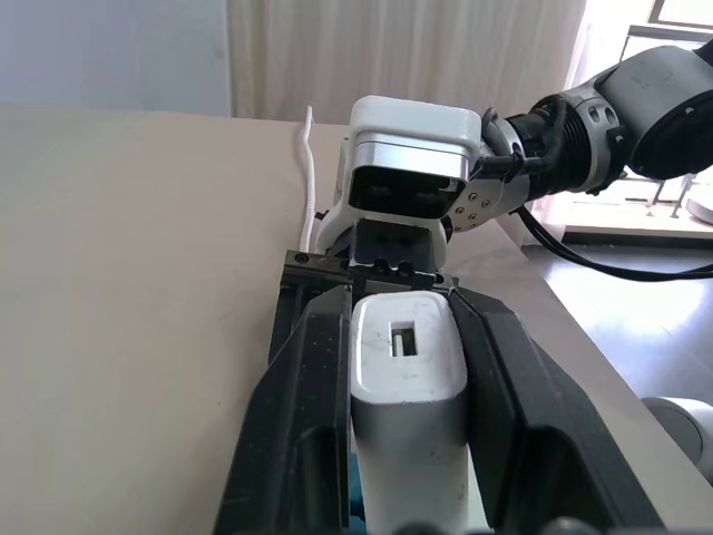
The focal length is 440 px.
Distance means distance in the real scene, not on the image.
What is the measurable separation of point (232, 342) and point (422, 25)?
1.313 m

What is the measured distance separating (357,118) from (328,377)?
0.101 metres

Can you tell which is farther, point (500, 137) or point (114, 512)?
point (500, 137)

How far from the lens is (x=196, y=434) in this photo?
18.1cm

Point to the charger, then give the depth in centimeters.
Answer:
(407, 379), 7.7 centimeters

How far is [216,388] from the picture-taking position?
0.665 feet

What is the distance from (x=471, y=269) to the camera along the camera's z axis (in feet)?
1.044

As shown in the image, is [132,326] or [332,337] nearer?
[332,337]

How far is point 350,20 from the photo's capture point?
4.090 ft

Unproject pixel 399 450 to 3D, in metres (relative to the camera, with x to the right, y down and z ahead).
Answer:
(0.008, 0.032, 0.079)

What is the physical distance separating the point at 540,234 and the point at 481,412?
276 mm

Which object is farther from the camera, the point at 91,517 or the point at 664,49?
the point at 664,49

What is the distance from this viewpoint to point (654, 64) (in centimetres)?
25.1

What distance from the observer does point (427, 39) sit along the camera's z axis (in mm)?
1303

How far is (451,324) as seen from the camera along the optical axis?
0.088m

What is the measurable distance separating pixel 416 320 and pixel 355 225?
9.9cm

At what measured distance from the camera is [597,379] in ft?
0.753

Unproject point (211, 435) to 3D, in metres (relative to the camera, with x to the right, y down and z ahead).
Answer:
(-0.059, 0.068, 0.180)
